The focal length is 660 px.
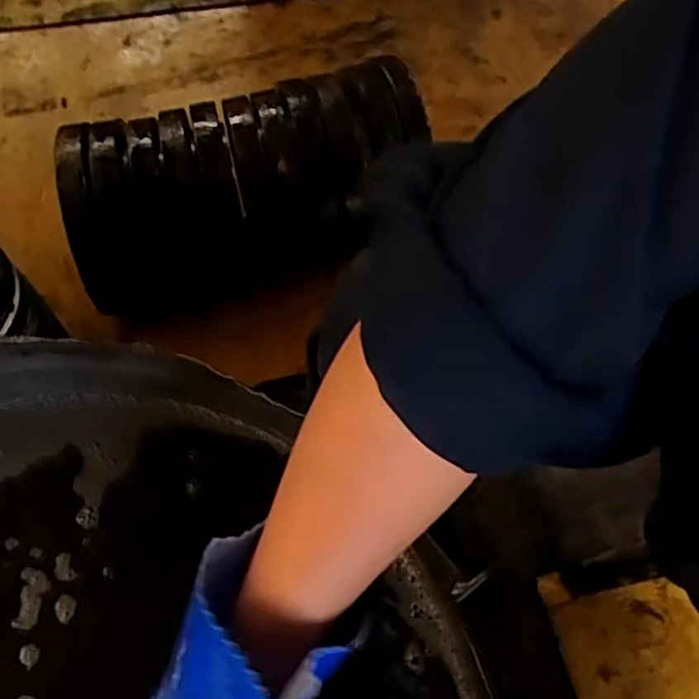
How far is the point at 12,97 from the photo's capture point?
987mm

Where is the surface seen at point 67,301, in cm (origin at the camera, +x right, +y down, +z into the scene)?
(-37.0, -6.2, 86.6)

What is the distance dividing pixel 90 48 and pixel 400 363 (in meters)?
1.042

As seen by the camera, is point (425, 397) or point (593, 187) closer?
point (593, 187)

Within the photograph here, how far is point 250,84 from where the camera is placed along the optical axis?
1.061m

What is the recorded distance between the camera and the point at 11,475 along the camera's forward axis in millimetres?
476

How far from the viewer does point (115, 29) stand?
1.077 meters

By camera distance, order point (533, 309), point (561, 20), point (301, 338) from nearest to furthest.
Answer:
point (533, 309) → point (301, 338) → point (561, 20)

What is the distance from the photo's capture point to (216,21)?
1.118m

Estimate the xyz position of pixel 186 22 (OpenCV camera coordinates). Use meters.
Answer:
(-0.272, -0.545, 1.100)

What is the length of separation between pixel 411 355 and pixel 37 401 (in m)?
0.367

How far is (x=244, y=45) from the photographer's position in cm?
112.1

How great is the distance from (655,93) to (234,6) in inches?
44.70

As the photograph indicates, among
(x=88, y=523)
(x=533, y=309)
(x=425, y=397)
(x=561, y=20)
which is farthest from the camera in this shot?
(x=561, y=20)

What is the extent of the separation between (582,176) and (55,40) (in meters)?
1.093

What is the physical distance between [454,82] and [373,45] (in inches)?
6.09

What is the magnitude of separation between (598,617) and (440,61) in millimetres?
910

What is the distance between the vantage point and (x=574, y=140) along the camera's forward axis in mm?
190

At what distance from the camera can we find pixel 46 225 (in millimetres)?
963

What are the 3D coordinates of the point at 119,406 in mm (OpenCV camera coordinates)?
(-172, 43, 494)

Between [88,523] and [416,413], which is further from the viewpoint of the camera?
[88,523]

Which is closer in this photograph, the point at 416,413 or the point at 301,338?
the point at 416,413

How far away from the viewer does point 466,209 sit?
0.214m
